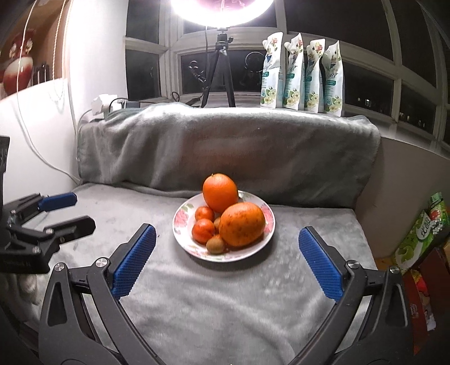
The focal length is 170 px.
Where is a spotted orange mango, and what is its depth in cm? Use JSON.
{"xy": [242, 224], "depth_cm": 23.2}
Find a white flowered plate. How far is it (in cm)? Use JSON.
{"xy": [181, 218], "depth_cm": 30.6}
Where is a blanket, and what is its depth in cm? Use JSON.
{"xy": [225, 303], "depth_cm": 18.3}
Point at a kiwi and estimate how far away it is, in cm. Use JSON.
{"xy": [216, 243], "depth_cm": 23.8}
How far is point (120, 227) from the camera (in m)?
0.309
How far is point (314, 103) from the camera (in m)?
0.402
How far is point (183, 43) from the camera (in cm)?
83.7
